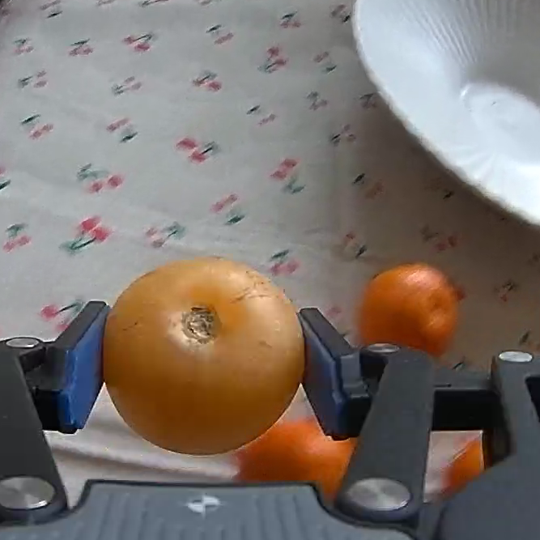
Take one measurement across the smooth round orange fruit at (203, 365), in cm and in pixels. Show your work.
True size ≈ 4.6 cm
Opposite edges: (203, 257), (203, 455)
Apparent size = 455 − 257 = 198 px
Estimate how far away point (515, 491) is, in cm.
5.5
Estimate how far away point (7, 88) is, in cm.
27.8
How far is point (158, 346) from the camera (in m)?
0.125
